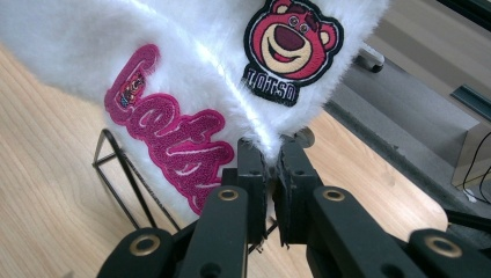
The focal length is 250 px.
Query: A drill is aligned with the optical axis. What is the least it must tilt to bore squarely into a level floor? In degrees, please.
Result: 38
